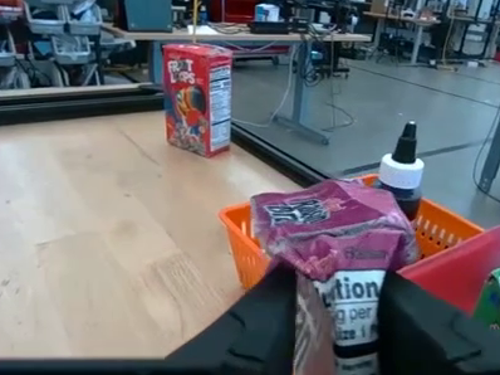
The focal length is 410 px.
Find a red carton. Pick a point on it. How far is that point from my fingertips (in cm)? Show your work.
Where the fingertips would meet: at (326, 275), depth ~ 10.9 cm
Red carton: at (197, 63), depth ~ 44.4 cm
Forward = object depth - fingertip depth = 44.4 - 10.9 = 33.5 cm
Right of the fingertips ~ -10.8 cm
Down from the fingertips ~ -17.5 cm
Straight-line distance = sqrt(forward**2 + right**2 + down**2) = sqrt(33.5**2 + (-10.8)**2 + (-17.5)**2) = 39.3 cm
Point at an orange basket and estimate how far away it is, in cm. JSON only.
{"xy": [445, 229], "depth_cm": 30.0}
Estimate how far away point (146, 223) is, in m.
0.35
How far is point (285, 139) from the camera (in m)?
3.08
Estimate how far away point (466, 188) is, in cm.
258.6
